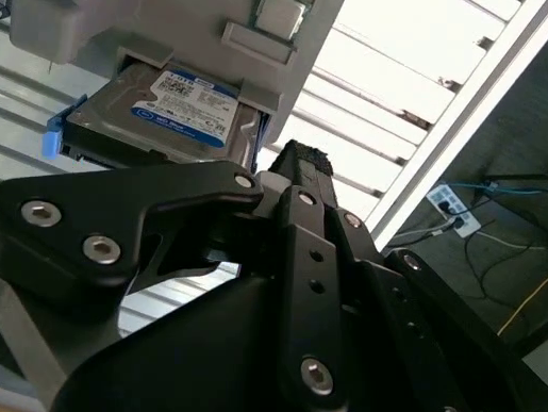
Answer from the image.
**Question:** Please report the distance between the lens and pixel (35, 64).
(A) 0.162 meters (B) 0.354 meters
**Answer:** B

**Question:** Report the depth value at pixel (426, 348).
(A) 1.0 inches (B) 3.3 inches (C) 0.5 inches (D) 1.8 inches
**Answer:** B

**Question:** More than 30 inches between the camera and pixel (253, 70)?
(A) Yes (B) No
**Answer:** B

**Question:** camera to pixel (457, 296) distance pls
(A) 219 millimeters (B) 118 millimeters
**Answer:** B

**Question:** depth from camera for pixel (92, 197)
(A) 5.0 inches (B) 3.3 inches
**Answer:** B

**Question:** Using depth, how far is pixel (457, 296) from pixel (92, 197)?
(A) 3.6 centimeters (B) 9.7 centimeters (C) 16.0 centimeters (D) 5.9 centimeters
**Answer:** B

